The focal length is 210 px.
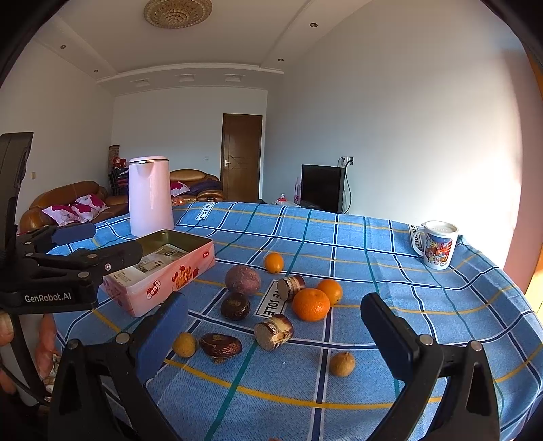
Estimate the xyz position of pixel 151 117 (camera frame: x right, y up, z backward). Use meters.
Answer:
(-2.617, 2.488, -3.368)

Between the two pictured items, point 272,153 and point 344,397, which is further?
point 272,153

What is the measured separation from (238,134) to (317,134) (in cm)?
257.0

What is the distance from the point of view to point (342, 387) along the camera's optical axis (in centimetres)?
15.0

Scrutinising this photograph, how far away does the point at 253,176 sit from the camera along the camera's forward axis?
463.5 centimetres

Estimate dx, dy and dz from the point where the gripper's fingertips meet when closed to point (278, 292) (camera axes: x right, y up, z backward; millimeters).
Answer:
(6, -51, -172)

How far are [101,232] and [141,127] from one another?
4372 mm

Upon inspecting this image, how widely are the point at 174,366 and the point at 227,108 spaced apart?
4.80 m

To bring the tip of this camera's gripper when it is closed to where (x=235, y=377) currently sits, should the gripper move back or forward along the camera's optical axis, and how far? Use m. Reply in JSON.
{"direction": "forward", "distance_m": 0.031}

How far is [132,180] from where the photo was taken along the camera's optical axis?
0.45 metres

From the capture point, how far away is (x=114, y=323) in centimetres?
19.4

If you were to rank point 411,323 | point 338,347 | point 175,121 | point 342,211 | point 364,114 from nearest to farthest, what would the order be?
point 338,347, point 411,323, point 364,114, point 342,211, point 175,121

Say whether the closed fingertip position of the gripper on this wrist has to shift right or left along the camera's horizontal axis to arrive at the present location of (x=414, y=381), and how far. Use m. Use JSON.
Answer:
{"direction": "right", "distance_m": 0.045}

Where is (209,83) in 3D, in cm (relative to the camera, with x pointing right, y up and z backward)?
(-137.7, 320.9, -346.5)

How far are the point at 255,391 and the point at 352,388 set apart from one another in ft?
0.30

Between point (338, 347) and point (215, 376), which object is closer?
point (215, 376)

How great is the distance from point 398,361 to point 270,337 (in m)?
0.15

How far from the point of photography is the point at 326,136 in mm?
2076

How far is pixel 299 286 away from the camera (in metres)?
0.28

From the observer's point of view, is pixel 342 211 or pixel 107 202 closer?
pixel 342 211

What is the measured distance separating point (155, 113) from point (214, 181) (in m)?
2.15

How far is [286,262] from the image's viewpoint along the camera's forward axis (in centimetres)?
40.6

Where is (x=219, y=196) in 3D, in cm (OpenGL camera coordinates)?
(-94.3, 64.0, -347.2)

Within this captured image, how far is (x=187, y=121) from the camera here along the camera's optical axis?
368.7cm

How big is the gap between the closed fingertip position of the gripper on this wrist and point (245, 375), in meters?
0.11

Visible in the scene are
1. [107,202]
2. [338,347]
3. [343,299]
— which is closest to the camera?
[338,347]

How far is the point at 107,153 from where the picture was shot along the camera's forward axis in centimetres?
310.3
